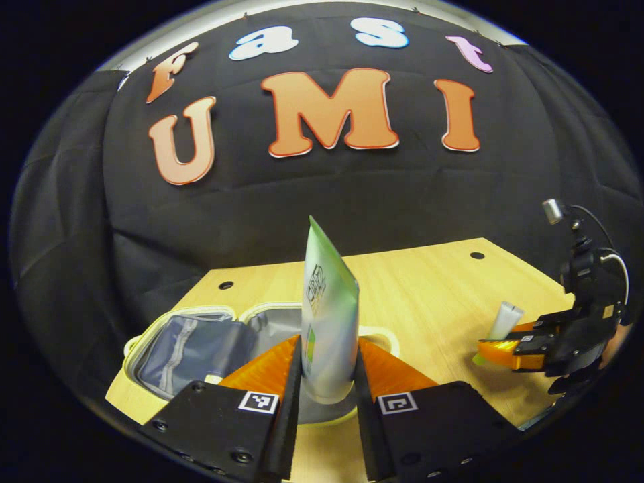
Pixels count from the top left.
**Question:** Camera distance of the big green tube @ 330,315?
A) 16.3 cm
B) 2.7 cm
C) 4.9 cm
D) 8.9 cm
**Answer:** D

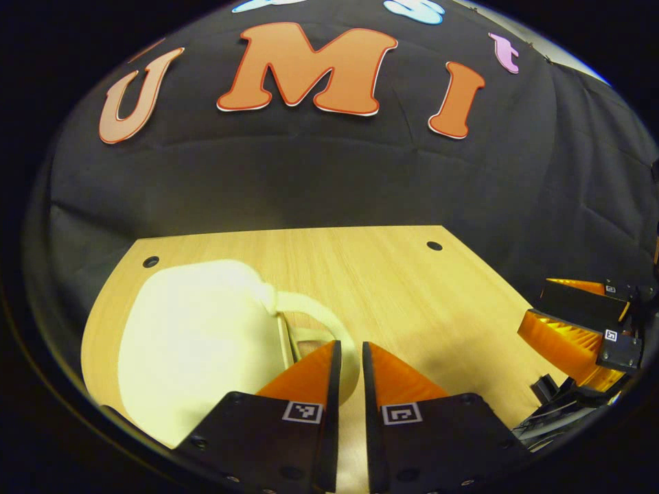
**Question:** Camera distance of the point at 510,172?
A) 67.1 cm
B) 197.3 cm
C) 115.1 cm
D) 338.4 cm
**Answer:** A

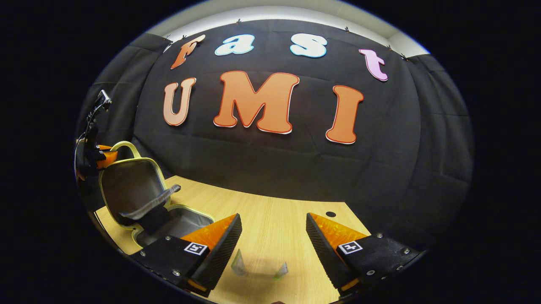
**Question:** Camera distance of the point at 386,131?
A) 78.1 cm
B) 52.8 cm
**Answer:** B

